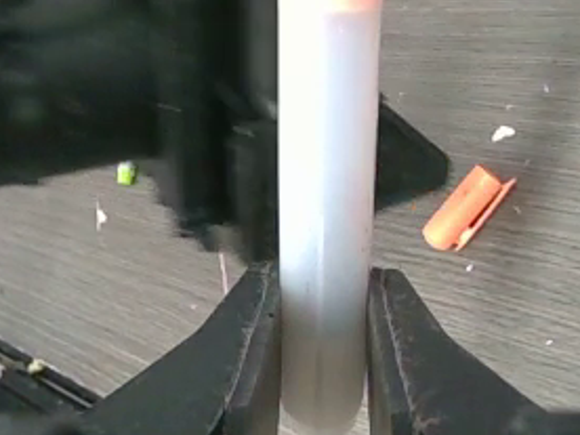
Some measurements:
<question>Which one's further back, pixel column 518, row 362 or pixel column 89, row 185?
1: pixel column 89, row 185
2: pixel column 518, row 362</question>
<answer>1: pixel column 89, row 185</answer>
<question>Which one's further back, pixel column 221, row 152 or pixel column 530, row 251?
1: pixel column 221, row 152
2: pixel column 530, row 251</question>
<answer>2: pixel column 530, row 251</answer>
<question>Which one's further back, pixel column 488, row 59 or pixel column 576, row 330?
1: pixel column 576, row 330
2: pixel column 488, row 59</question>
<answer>2: pixel column 488, row 59</answer>
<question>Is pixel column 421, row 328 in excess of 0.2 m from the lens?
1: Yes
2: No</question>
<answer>2: No</answer>
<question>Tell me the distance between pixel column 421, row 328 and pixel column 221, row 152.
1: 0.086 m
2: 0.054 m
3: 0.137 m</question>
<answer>3: 0.137 m</answer>
